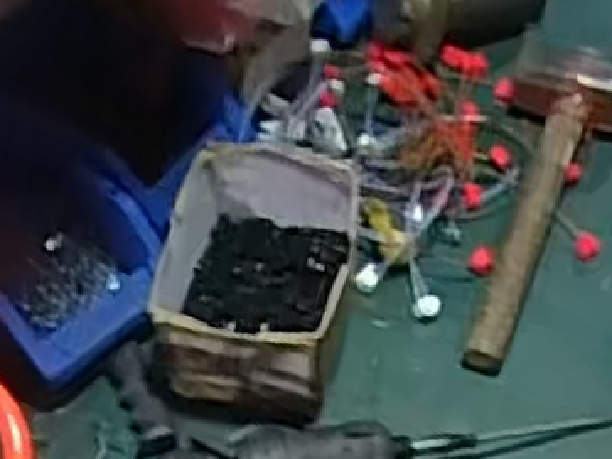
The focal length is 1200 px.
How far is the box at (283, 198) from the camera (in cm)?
79.0
